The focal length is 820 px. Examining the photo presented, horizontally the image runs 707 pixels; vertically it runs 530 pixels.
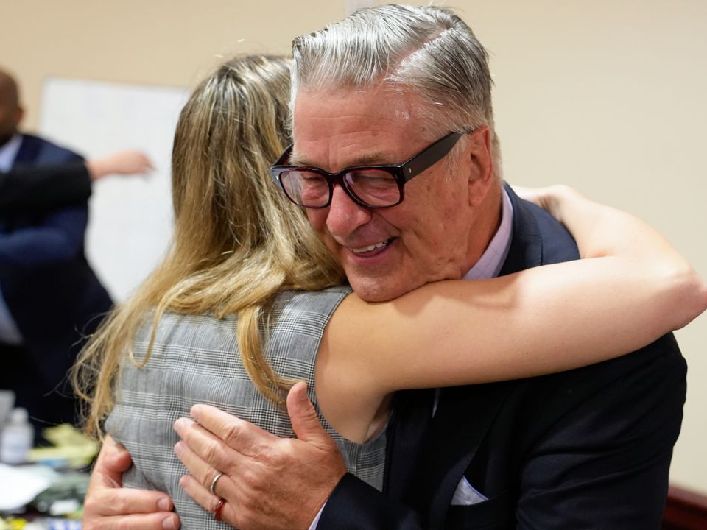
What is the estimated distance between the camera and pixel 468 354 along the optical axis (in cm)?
108

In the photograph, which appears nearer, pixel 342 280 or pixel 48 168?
pixel 342 280

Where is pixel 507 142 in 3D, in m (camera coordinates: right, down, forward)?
(0.62, -0.49, 3.26)

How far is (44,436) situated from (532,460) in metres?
1.85

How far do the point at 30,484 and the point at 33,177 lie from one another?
5.38 ft

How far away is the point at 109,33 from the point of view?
5128mm

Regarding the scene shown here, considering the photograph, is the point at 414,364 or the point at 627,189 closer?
the point at 414,364

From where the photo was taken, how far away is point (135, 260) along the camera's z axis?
196 inches

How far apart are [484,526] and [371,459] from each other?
0.19 m

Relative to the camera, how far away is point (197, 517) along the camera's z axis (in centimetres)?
122

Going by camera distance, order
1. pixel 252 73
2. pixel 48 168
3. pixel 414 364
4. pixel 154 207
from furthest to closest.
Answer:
pixel 154 207 → pixel 48 168 → pixel 252 73 → pixel 414 364

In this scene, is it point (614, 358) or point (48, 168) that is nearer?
point (614, 358)

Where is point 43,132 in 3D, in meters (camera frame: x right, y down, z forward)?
(-1.95, -0.83, 5.12)

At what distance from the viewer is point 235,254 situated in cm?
131

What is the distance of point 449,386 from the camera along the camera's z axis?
1.18 meters

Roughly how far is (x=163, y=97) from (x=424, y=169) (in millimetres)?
4218

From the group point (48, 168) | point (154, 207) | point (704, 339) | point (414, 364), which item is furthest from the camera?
point (154, 207)

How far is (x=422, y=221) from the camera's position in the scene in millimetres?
1153

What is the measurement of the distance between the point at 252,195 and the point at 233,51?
342 millimetres

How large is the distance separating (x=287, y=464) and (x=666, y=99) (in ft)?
7.12

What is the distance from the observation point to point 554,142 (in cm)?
313

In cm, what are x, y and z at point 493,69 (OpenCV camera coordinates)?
(56, -78, 328)

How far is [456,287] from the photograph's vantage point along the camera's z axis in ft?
3.74
